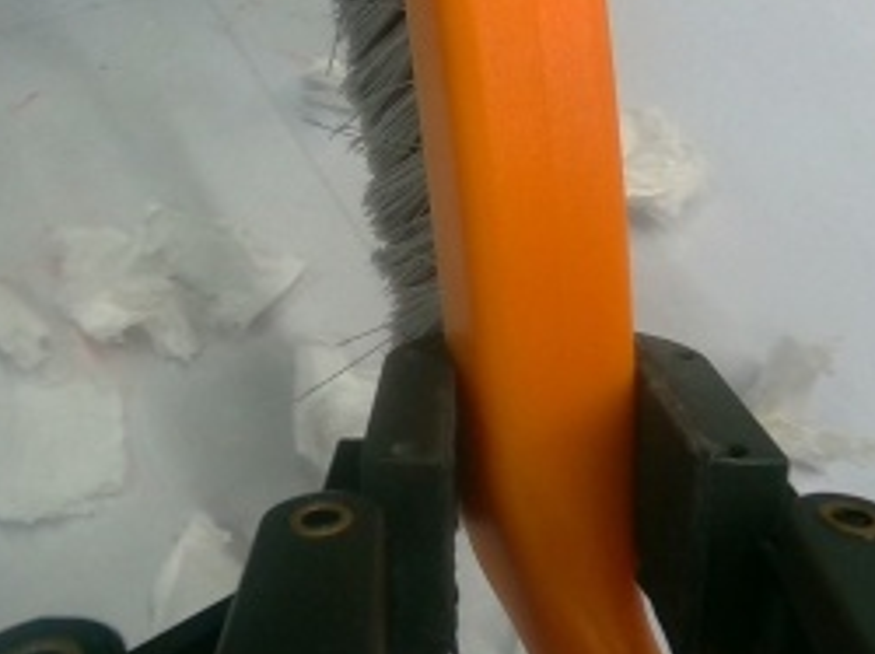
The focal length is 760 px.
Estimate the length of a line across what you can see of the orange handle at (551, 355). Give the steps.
Real span ~ 2.1 cm
Endpoints: (460, 368), (630, 344)
Span in pixels = sqrt((630 - 460)**2 + (368 - 344)**2) = 172 px
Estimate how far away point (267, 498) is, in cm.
21.7
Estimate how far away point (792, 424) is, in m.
0.240
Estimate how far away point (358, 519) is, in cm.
7.1
